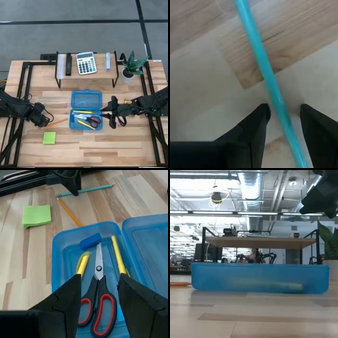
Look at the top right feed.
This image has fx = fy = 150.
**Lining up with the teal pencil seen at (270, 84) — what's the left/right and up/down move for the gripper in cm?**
left: 0.9; up: 2.4

